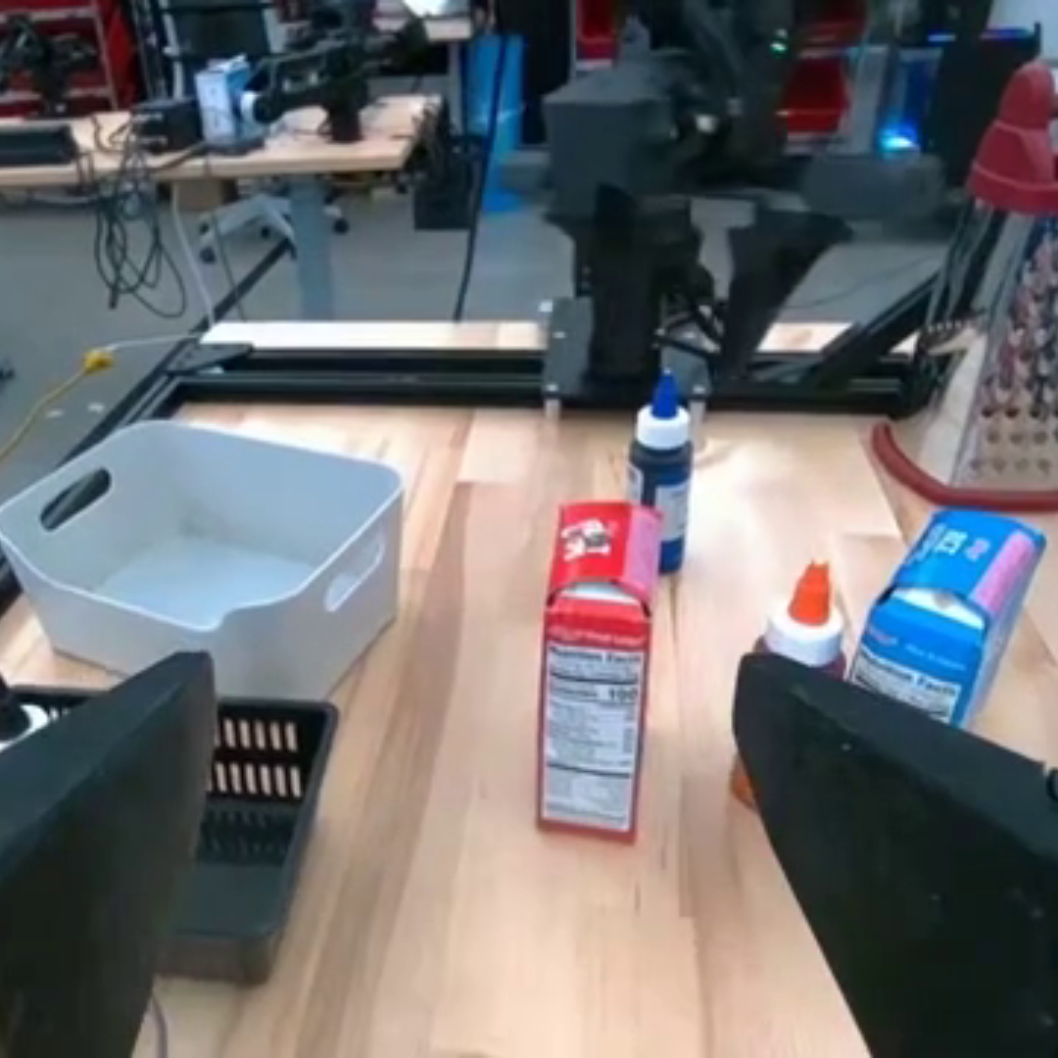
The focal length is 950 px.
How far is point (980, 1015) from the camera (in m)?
0.069
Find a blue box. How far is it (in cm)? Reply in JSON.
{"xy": [938, 627], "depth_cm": 31.6}
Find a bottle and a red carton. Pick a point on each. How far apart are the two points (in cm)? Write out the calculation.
Bottle: pixel (803, 630), depth ≈ 36.1 cm
Red carton: pixel (595, 680), depth ≈ 35.0 cm
Offset across the image ≈ 8.4 cm
Depth offset = 36.1 - 35.0 = 1.1 cm
Total distance = √(offset across the image² + depth offset²) = √(8.4² + 1.1²) = 8.5 cm
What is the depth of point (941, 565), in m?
0.329
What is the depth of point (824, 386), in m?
0.701
